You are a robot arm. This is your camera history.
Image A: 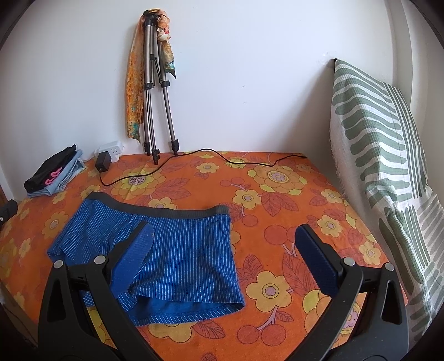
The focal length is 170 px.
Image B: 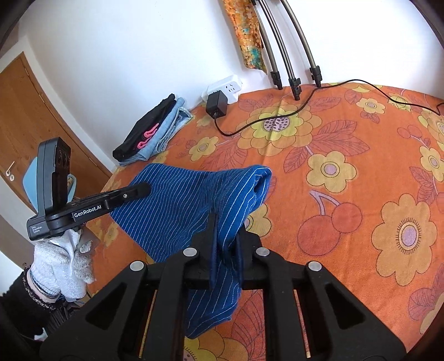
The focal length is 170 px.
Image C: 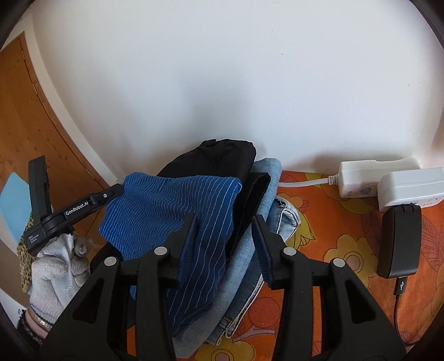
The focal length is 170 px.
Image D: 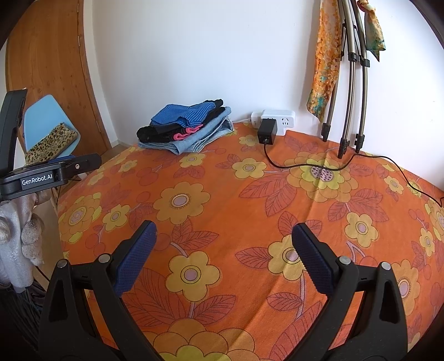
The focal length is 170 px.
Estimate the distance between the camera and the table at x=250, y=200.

289 mm.

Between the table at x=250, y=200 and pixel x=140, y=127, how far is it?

1093 mm.

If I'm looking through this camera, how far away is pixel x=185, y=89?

657 mm.

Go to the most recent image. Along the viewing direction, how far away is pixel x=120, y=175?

418 mm.

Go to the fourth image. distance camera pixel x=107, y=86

1123 mm.

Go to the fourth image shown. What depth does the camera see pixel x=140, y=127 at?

1089 mm.

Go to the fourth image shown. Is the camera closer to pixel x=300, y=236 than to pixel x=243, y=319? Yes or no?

Yes.

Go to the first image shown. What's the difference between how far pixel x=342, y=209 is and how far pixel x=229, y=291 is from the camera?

164 mm.

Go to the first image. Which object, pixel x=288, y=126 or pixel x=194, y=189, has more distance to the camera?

Pixel x=288, y=126.

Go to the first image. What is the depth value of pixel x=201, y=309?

180 mm.

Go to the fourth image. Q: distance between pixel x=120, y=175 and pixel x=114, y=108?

1240 mm.

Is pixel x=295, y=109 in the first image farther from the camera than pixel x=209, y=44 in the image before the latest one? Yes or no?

Yes.

